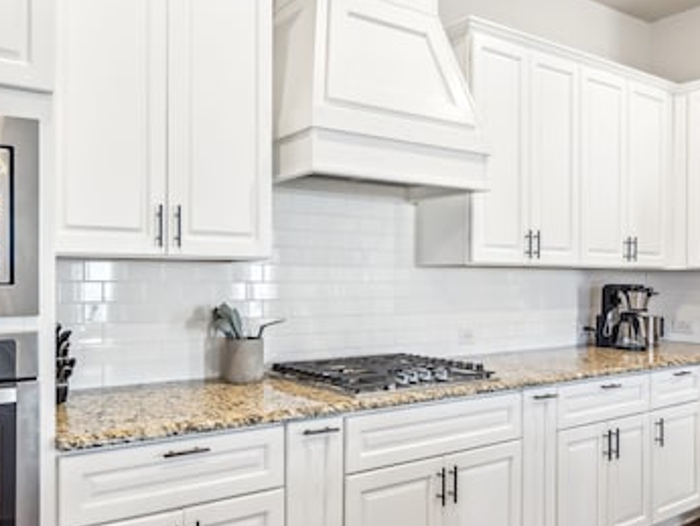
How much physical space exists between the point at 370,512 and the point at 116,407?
941 mm

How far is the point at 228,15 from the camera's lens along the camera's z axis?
2.29m

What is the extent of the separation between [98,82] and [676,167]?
3.56 meters

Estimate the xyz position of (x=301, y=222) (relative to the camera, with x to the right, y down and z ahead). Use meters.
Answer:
(-0.22, -0.18, 2.94)

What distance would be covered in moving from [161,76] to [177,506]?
1.34m

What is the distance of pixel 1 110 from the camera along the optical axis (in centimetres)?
155

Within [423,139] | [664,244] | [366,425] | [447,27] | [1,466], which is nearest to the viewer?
[1,466]

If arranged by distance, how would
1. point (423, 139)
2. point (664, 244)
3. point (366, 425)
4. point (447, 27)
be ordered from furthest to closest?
point (664, 244) → point (447, 27) → point (423, 139) → point (366, 425)

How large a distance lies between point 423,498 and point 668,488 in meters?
1.83

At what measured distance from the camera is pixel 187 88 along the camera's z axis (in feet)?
7.17

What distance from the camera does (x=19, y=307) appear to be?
154cm

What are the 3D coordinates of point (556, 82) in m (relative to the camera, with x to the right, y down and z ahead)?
(1.01, -0.91, 3.66)

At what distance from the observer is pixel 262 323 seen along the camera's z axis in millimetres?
2792

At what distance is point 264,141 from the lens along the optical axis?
2.37 metres

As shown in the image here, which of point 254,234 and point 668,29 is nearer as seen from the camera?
point 254,234

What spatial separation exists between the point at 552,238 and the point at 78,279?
2.39 meters

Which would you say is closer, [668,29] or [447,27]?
[447,27]

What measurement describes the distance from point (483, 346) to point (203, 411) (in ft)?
6.82

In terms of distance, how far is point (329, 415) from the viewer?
7.19 ft

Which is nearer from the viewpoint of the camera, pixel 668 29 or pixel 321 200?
pixel 321 200

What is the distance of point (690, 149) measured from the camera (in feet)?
14.2

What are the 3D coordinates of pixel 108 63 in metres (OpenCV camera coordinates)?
(-0.76, -0.62, 2.01)

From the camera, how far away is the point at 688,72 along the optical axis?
4.72 metres
